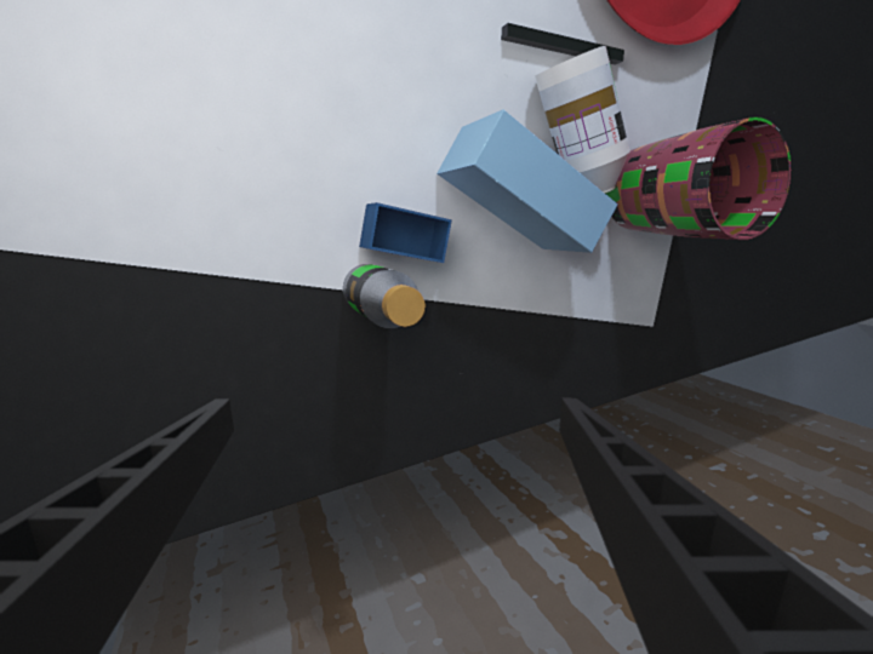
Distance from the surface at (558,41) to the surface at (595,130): 10.6 cm
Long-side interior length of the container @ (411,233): 6.8 cm
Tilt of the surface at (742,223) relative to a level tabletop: 89°
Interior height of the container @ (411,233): 3.5 cm
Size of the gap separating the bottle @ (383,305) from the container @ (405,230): 1.4 cm
